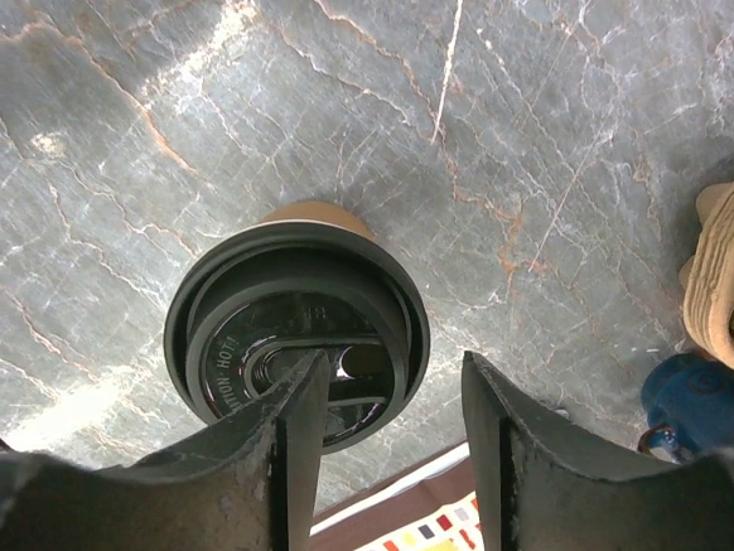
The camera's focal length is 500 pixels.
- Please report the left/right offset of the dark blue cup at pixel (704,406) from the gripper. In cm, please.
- 16.6 centimeters to the right
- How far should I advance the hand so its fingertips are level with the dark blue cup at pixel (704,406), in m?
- around 0.043 meters
